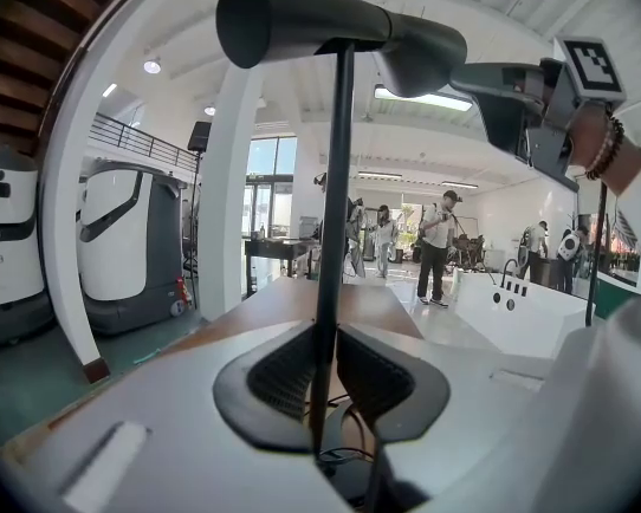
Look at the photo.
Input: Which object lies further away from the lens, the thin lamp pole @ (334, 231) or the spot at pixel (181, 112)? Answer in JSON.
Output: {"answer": "spot at pixel (181, 112)"}
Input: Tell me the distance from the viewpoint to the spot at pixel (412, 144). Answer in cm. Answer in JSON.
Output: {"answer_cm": 291.7}
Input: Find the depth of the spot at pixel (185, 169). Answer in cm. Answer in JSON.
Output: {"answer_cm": 531.4}
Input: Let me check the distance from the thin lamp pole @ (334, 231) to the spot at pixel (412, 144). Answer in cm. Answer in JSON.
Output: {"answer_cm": 403.1}
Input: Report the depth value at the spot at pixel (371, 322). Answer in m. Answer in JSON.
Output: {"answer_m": 0.577}
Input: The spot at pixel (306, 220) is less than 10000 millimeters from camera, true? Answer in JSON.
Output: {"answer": true}
